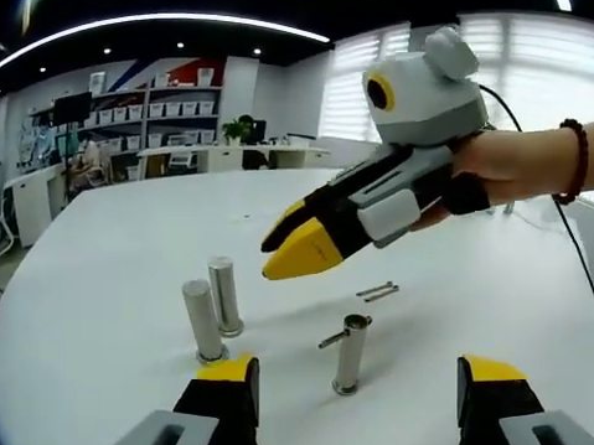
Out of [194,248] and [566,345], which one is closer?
[566,345]

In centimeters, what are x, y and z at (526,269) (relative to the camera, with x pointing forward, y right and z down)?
(33.0, 40.6, 7.8)

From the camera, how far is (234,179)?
906 mm

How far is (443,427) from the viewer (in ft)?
0.363

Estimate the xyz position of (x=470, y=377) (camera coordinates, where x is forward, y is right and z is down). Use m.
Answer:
(0.069, 0.062, 0.058)

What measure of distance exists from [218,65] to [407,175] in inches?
234.50

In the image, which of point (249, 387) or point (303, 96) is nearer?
point (249, 387)

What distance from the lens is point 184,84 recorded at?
443.0 cm

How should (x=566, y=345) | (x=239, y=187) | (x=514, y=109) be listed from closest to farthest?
(x=566, y=345), (x=239, y=187), (x=514, y=109)

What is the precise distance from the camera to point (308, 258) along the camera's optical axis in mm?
156

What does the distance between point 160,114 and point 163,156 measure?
88.7 cm

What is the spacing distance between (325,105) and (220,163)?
2321 mm

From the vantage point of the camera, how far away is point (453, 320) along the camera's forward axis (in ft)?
0.723

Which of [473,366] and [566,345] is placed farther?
[566,345]

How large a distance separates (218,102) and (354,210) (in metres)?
5.631

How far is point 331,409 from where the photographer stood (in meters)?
0.137

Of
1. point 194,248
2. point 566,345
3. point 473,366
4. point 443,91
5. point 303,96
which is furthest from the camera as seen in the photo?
point 303,96

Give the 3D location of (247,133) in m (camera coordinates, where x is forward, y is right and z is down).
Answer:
(3.449, -0.722, -1.226)

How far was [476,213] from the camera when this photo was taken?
0.714m

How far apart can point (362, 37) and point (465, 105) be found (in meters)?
4.353

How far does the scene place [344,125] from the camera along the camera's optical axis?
3.866 meters

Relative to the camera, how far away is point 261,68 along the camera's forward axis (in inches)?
201.07

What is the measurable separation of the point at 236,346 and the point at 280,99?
240.84 inches
